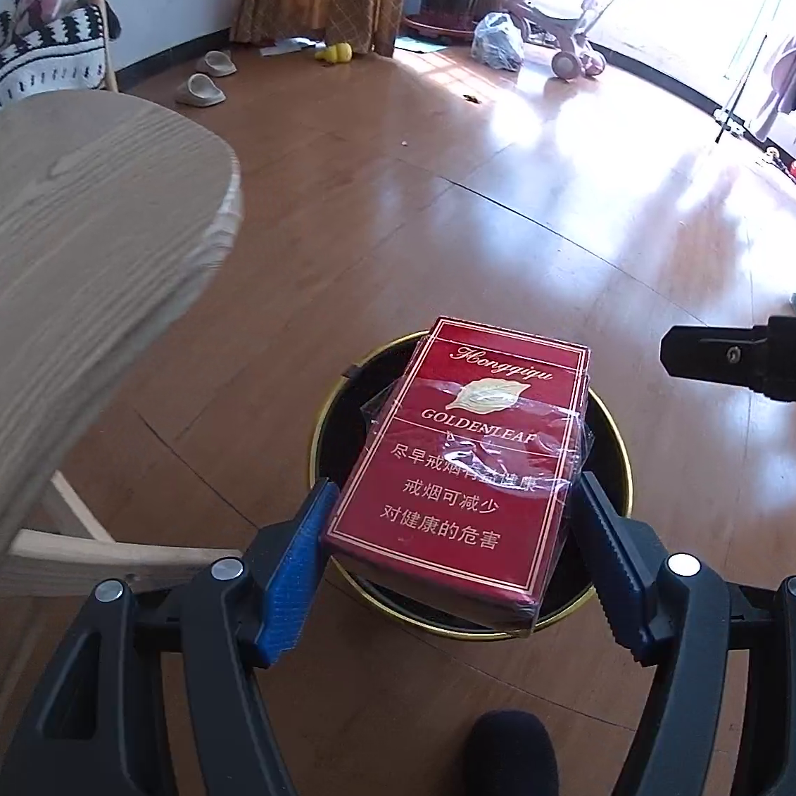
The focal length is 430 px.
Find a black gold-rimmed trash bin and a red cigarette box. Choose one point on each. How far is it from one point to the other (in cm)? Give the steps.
Black gold-rimmed trash bin: pixel (618, 452), depth: about 32.9 cm
Red cigarette box: pixel (471, 452), depth: about 10.9 cm
Gap across the image: about 13.9 cm
Depth gap = 32.9 - 10.9 = 22.0 cm
Distance = sqrt(gap across the image^2 + depth gap^2) = sqrt(13.9^2 + 22.0^2) = 26.0 cm
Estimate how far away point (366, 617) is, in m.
0.439
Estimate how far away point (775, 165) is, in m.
1.982
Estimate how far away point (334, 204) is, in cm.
81.8
